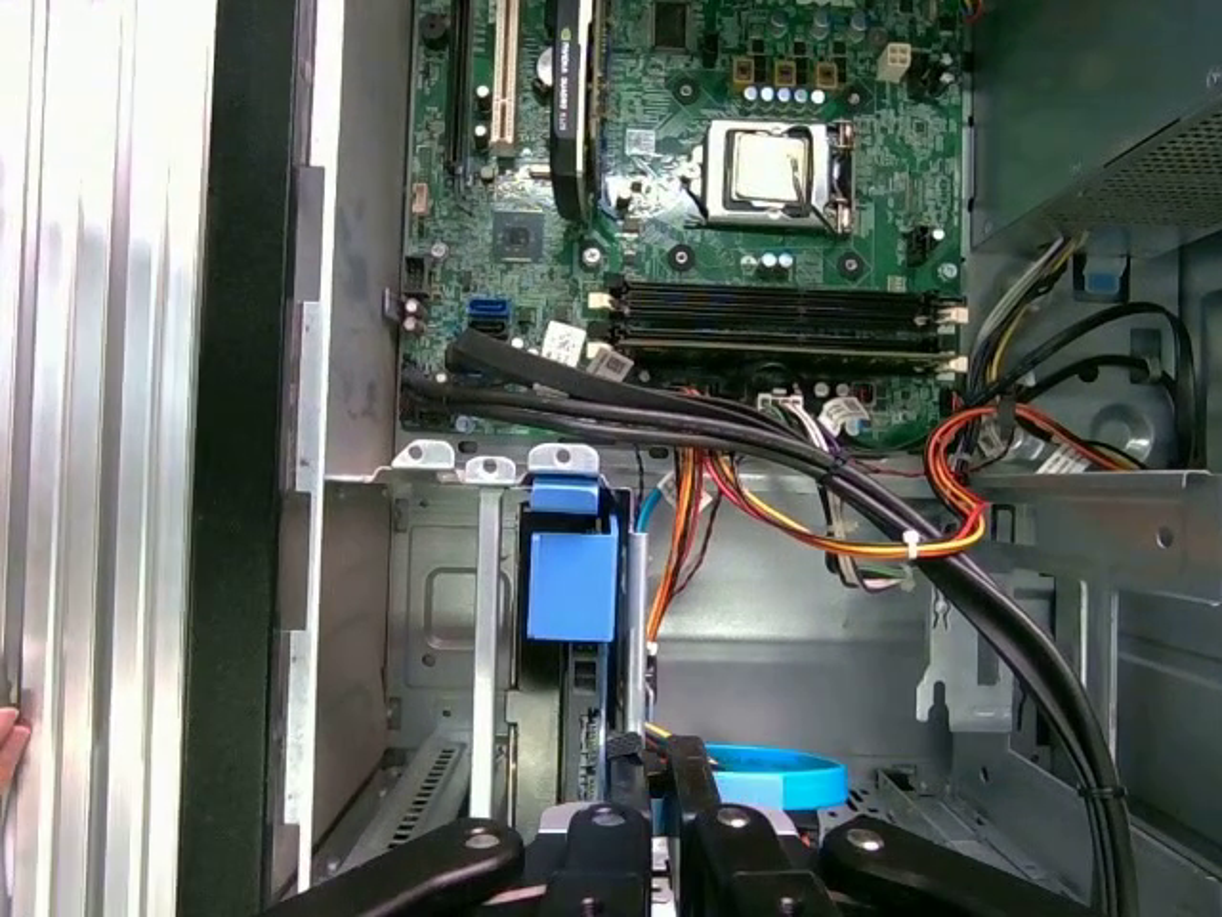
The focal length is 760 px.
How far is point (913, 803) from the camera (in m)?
0.303
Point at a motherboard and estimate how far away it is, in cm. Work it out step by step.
Pixel: (701, 195)
Edges: (407, 224), (959, 224)
Size in pixels = 959 - 407 = 552 px
Real size ≈ 24.5 cm
Depth = focal length * real size / size in pixels = 760 * 24.5 / 552 = 33.7 cm
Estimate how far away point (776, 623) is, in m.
0.344
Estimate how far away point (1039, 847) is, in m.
0.268
